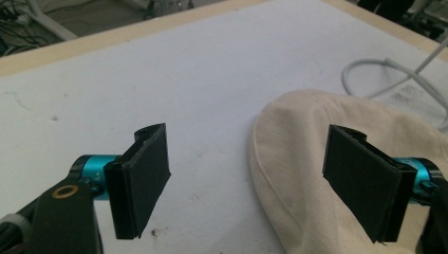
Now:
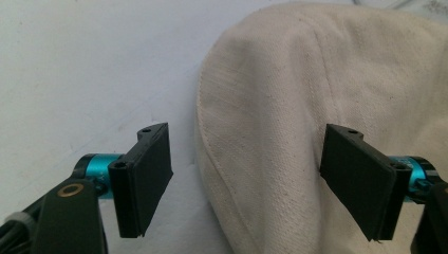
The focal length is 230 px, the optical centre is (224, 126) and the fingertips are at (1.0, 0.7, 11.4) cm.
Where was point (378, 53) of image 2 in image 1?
[360, 121]
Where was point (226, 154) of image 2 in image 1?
[274, 172]
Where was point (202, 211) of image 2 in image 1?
[254, 210]
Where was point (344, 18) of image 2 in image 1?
[340, 102]
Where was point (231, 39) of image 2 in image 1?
[277, 108]
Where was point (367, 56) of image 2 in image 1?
[353, 122]
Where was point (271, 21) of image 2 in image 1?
[300, 101]
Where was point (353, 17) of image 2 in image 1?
[344, 101]
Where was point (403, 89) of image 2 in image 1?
[375, 142]
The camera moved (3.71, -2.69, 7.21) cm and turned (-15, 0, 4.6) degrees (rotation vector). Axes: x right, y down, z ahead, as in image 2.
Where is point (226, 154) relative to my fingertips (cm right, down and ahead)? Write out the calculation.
Same point in image 1: (274, 172)
Lens distortion: small
With the camera's turn undone = (274, 172) rotated by (15, 0, -4.6) degrees = (274, 107)
Shift in x = 274 − 226 = 48 px
Pixels from centre = 274 − 224 = 50 px
Depth = (focal length × move right − pixels from centre × move ahead) ÷ shift = (230 × 3.71 − 50 × 7.21) ÷ 48 = (853.3 − 360.5) ÷ 48 = 492.8 ÷ 48 = 10.3 cm
Right of the camera = (x − centre x) × depth ÷ focal length = (226 − 224) × 10.3 ÷ 230 = 0.1 cm
Down from the camera = (y − centre y) × depth ÷ focal length = (154 − 126) × 10.3 ÷ 230 = 1.3 cm
Offset = (right, down, depth) − fingertips = (0.1, 1.3, 10.3) − (1.0, 0.7, 11.4) = (-0.9, 0.6, -1.1) cm
Between the fingers? yes
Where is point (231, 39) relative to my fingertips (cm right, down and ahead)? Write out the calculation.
Same point in image 1: (277, 108)
Lens distortion: small
With the camera's turn undone = (277, 108) rotated by (15, 0, -4.6) degrees = (276, 40)
Shift in x = 276 − 231 = 45 px
Pixels from centre = 276 − 224 = 52 px
Depth = (focal length × move right − pixels from centre × move ahead) ÷ shift = (230 × 3.71 − 52 × 7.21) ÷ 45 = (853.3 − 374.92) ÷ 45 = 478.38 ÷ 45 = 10.6 cm
Right of the camera = (x − centre x) × depth ÷ focal length = (231 − 224) × 10.6 ÷ 230 = 0.3 cm
Down from the camera = (y − centre y) × depth ÷ focal length = (39 − 126) × 10.6 ÷ 230 = -4.0 cm
Offset = (right, down, depth) − fingertips = (0.3, -4.0, 10.6) − (1.0, 0.7, 11.4) = (-0.7, -4.7, -0.8) cm
Between the fingers? no
